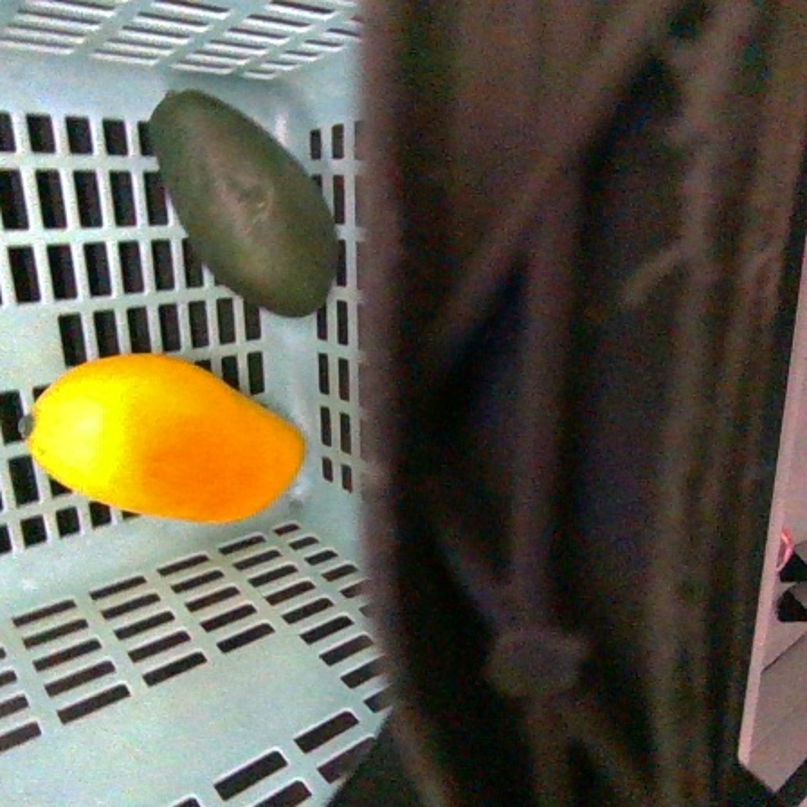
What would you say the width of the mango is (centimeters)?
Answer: The span of the mango from edge to edge is 6.3cm.
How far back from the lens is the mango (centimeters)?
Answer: The image puts the mango at a depth of 26.5cm.
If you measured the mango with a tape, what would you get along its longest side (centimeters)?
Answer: The overall length of the mango works out to 10.6cm.
